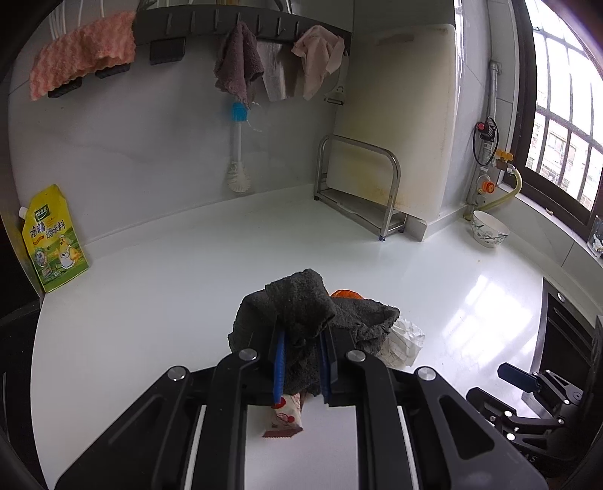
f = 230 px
What is the depth value of the surface at <172, 319>? Reply in plain English. -> 9.9 inches or so.
What is the depth value of the surface at <217, 178>? Reply in plain English. -> 16.3 inches or so.
What is the depth value of the surface at <172, 276>? Reply in plain English. -> 12.4 inches or so.
What is the depth value of the surface at <272, 215>? Reply in plain English. -> 19.2 inches or so.
What is the depth value of the surface at <143, 97>? Reply in plain English. -> 9.8 inches or so.
What is the depth value of the surface at <119, 227>? Reply in plain English. -> 13.1 inches or so.
Camera-to-surface at <231, 369> range? Reply in plain English. -> Looks like 2.6 inches.
